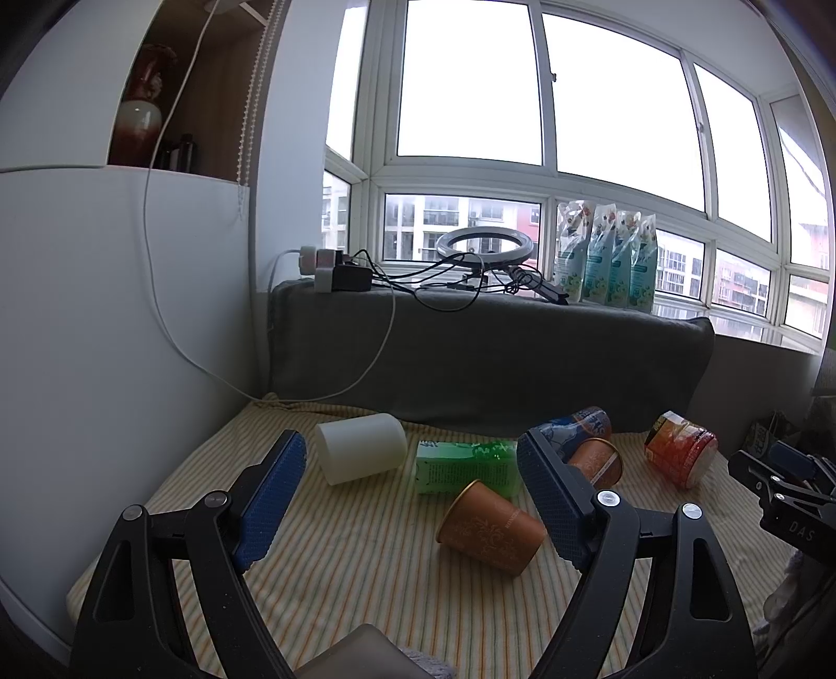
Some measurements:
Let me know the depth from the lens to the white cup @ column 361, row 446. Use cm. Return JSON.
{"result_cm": 33.8}

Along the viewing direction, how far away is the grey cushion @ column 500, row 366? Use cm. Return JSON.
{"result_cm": 48.9}

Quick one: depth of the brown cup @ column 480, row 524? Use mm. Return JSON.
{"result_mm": 233}

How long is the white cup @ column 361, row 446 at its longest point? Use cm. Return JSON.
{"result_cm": 10.2}

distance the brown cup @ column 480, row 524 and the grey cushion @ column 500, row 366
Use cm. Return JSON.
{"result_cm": 29.3}

